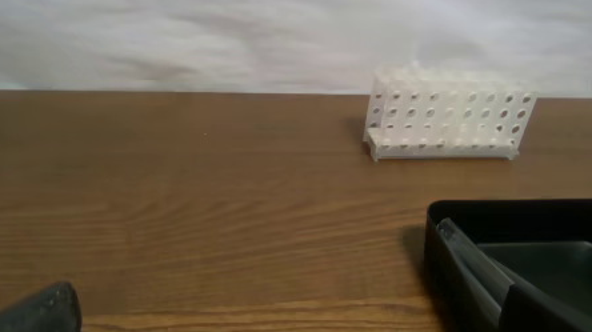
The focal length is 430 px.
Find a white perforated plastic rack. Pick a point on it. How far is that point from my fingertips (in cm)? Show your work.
Where the fingertips would meet: at (288, 310), depth ≈ 9.7 cm
White perforated plastic rack: at (443, 115), depth ≈ 47.9 cm
Ahead = object depth - fingertip depth = 47.9 - 9.7 = 38.2 cm
Right of the fingertips ≈ 17.2 cm
Down from the fingertips ≈ -7.5 cm
Straight-line distance = √(ahead² + right² + down²) = √(38.2² + 17.2² + (-7.5)²) = 42.6 cm
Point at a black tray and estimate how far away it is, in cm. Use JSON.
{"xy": [576, 244], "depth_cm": 38.2}
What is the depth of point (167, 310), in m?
0.30
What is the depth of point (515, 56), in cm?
65.8
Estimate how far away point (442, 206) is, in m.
0.35
